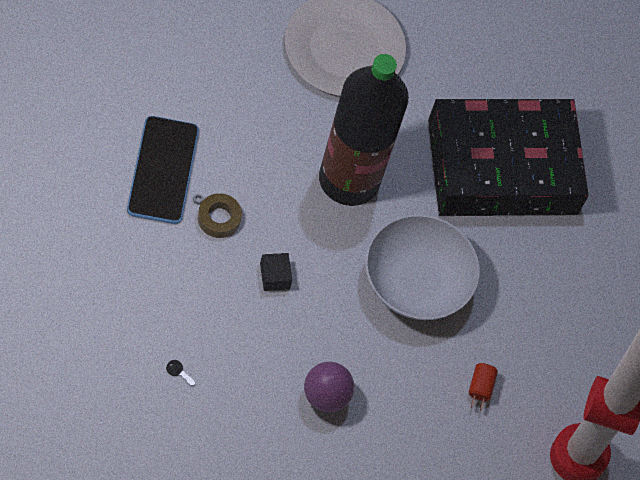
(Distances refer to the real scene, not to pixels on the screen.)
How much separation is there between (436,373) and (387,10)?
0.569 meters

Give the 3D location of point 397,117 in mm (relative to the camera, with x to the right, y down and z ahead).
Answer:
(101, -159, 2622)

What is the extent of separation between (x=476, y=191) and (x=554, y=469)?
39.8 centimetres

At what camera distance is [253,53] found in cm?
291.0

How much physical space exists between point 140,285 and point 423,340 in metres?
0.391

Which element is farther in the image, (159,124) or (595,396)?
(159,124)

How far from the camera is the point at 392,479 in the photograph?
2.650 m

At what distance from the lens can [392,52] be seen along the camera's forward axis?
2929 mm

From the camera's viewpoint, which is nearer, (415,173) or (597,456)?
(597,456)

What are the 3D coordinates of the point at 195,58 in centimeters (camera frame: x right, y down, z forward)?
(-17.8, -26.0, 289.4)

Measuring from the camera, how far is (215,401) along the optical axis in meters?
2.666

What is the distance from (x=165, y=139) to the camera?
282.0 centimetres

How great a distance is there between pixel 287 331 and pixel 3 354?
1.246ft

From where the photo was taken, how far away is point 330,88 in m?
2.886

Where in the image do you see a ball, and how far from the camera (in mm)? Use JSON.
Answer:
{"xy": [329, 386], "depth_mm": 2627}

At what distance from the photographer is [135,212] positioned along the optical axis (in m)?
2.764

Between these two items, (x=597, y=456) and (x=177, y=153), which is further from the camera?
(x=177, y=153)

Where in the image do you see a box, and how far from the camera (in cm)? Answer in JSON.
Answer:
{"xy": [507, 157], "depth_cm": 281.8}

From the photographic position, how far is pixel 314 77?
289.2 centimetres
